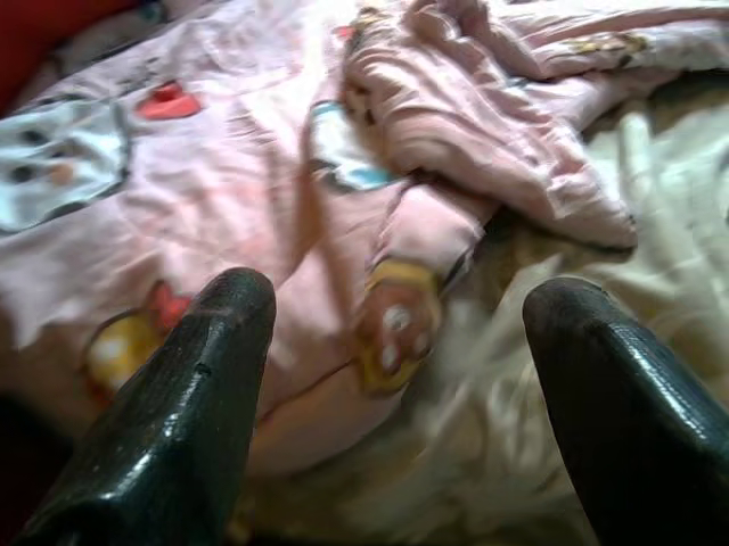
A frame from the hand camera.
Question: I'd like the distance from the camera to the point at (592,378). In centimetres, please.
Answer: The camera is 7.3cm from the point at (592,378).

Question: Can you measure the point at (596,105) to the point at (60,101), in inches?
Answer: roughly 20.4in

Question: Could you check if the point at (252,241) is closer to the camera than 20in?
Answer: yes

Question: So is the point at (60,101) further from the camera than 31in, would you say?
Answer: no

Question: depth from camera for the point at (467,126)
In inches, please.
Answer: 12.4in or so.

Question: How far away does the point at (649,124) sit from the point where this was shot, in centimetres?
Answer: Estimated at 43.8cm.

